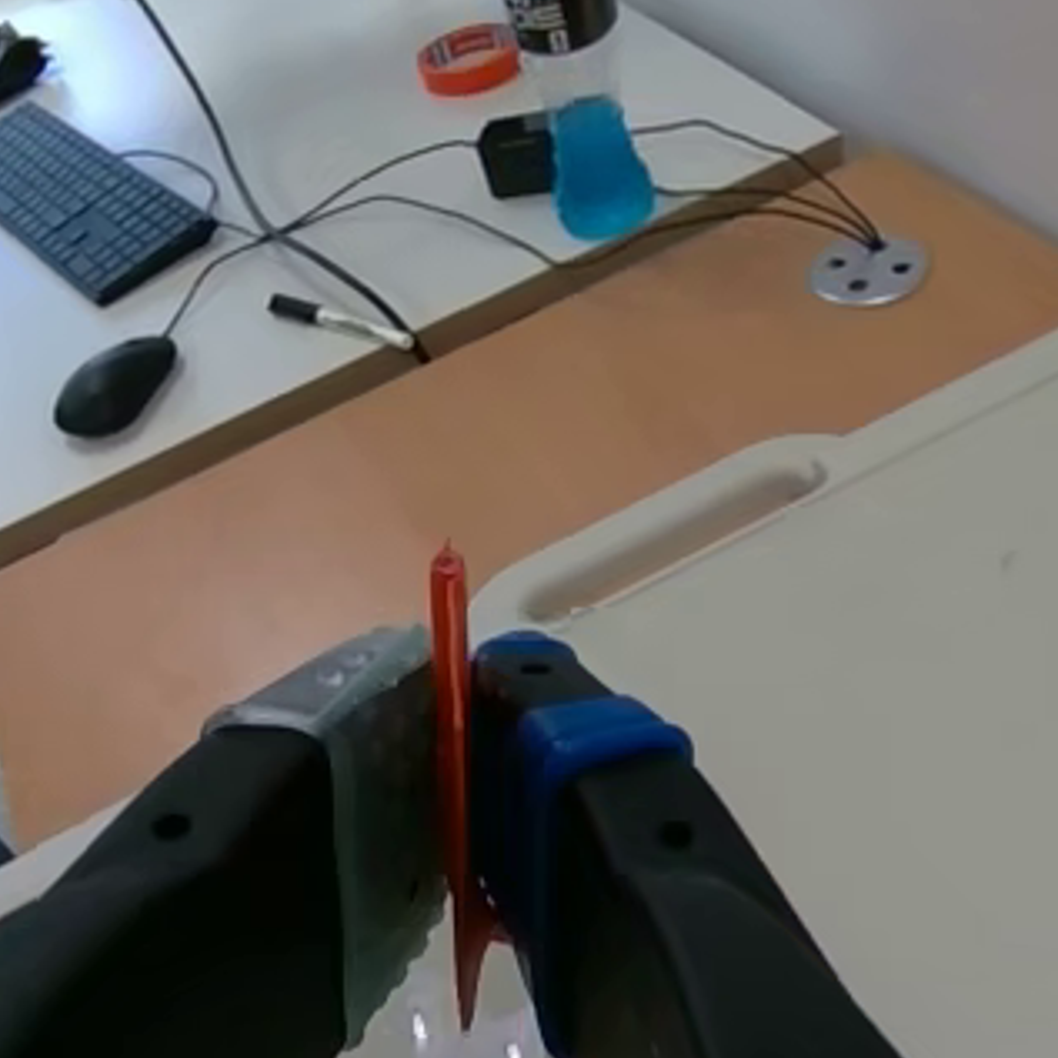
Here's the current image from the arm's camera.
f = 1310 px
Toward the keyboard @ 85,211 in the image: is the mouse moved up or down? up
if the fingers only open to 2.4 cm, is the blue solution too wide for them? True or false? true
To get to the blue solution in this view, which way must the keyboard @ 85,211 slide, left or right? right
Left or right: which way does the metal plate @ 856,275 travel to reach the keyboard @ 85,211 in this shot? left
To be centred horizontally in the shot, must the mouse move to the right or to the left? right
